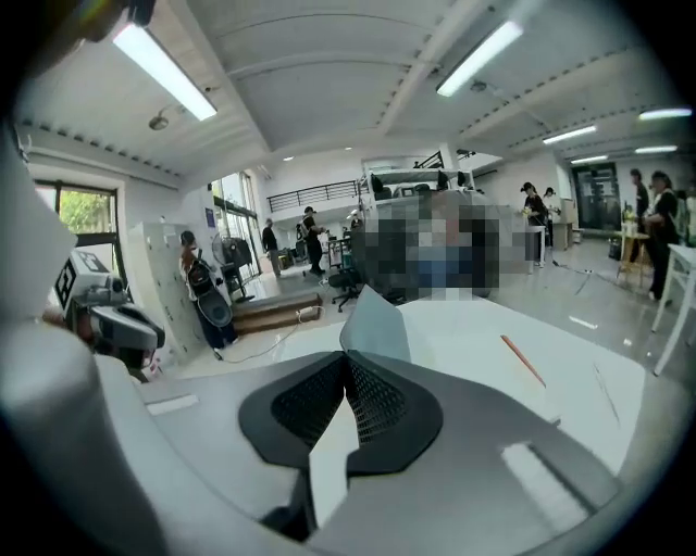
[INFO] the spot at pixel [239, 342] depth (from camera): 1.96 m
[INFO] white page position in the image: [480, 346]
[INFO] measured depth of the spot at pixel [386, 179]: 2.33 m
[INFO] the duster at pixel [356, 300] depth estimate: not found
